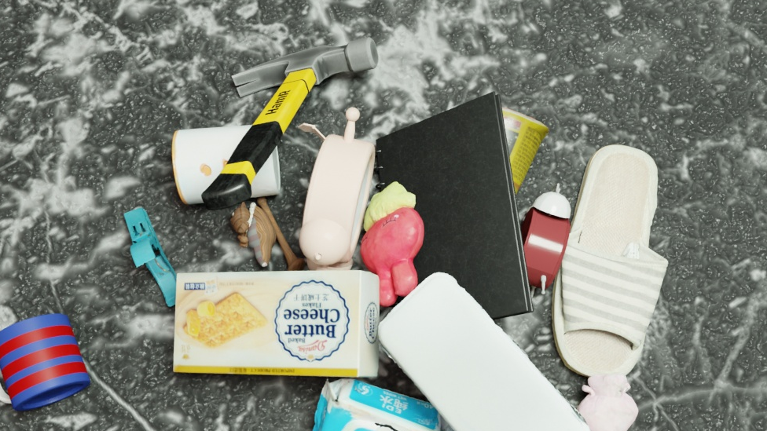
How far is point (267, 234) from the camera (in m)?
0.78
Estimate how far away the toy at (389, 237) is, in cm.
76.1
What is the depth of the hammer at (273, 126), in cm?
73.3
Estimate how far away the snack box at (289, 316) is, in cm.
73.3
